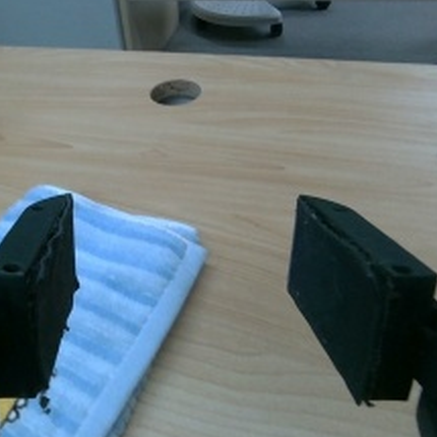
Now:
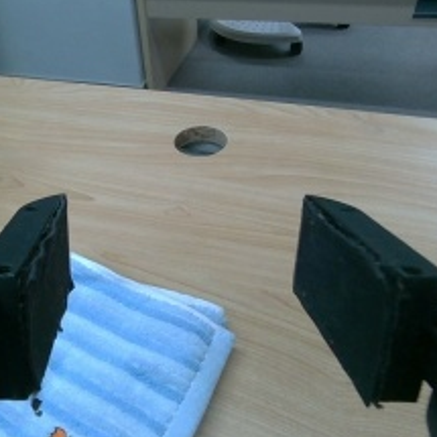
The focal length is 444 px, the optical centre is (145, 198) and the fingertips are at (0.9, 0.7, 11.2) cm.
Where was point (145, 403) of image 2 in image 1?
[121, 309]
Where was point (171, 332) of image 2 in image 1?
[146, 248]
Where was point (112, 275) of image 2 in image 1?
[89, 202]
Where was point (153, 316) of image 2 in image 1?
[128, 236]
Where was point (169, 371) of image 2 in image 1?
[144, 280]
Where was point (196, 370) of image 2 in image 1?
[169, 279]
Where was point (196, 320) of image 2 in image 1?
[169, 236]
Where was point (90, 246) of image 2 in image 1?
[70, 186]
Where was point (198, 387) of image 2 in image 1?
[171, 292]
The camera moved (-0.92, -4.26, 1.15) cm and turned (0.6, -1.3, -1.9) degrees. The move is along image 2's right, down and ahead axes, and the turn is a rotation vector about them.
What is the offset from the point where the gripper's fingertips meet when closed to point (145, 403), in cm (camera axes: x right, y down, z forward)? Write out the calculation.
In image 1: (121, 309)
Lens distortion: small
Corrected for the turn = (121, 309) rotated by (-0.6, 1.3, 1.9) degrees = (127, 313)
Parallax in y = 313 − 403 = -90 px
Pixels from centre = 313 − 198 = 115 px
Depth = (focal length × move down − pixels from centre × move ahead) / parallax = (444 × (-4.26) − 115 × 1.15) / (-90) = (-1891.44 − 132.25) / (-90) = -2023.69 / (-90) = 22.5 cm
Right of the camera = (x − centre x) × depth / focal length = (145 − 145) × 22.5 / 444 = 0.0 cm
Down from the camera = (y − centre y) × depth / focal length = (403 − 198) × 22.5 / 444 = 10.4 cm
From the fingertips = (right, down, depth) − fingertips = (0.0, 10.4, 22.5) − (0.9, 0.7, 11.2) = (-0.9, 9.7, 11.3) cm
Between the fingers? no
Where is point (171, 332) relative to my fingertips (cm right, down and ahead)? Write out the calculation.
In image 1: (146, 248)
Lens distortion: small
Corrected for the turn = (146, 248) rotated by (-0.6, 1.3, 1.9) degrees = (154, 253)
Parallax in y = 253 − 332 = -79 px
Pixels from centre = 253 − 198 = 55 px
Depth = (focal length × move down − pixels from centre × move ahead) / parallax = (444 × (-4.26) − 55 × 1.15) / (-79) = (-1891.44 − 63.25) / (-79) = -1954.69 / (-79) = 24.7 cm
Right of the camera = (x − centre x) × depth / focal length = (171 − 145) × 24.7 / 444 = 1.4 cm
Down from the camera = (y − centre y) × depth / focal length = (332 − 198) × 24.7 / 444 = 7.5 cm
From the fingertips = (right, down, depth) − fingertips = (1.4, 7.5, 24.7) − (0.9, 0.7, 11.2) = (0.5, 6.8, 13.5) cm
Between the fingers? no
